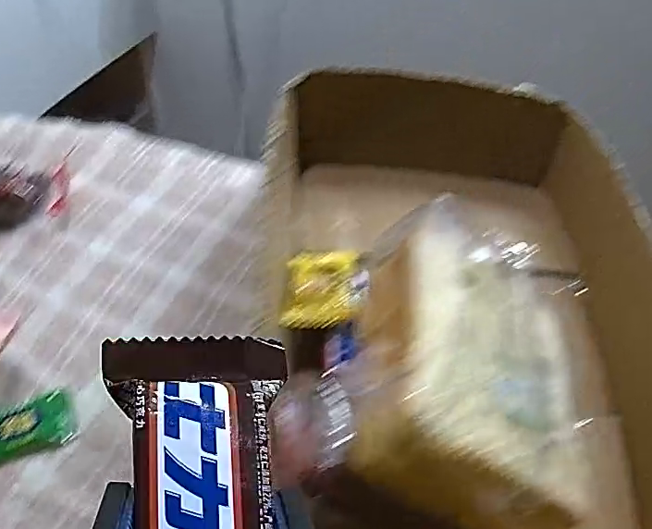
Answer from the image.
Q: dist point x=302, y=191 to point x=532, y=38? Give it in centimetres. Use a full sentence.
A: The distance of point x=302, y=191 from point x=532, y=38 is about 41.2 centimetres.
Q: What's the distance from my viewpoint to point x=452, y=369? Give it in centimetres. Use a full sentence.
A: Point x=452, y=369 has a depth from the camera of 16.2 centimetres.
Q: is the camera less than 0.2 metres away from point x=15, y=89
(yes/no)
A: no
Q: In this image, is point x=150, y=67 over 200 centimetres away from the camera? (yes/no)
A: no
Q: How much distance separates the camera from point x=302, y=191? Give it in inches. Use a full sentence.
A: The distance from the camera to point x=302, y=191 is 12.2 inches.
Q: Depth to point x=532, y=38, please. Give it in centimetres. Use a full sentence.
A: From the viewpoint of this photo, point x=532, y=38 is 56.4 centimetres away.
